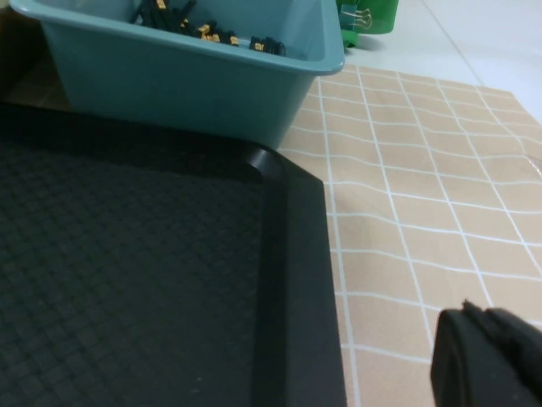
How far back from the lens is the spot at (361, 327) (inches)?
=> 11.4
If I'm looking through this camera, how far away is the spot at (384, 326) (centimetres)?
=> 29.2
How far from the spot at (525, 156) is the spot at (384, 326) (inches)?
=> 11.1
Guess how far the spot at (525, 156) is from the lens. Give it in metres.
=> 0.480
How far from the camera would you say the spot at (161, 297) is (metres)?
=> 0.279
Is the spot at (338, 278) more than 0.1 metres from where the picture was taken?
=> Yes
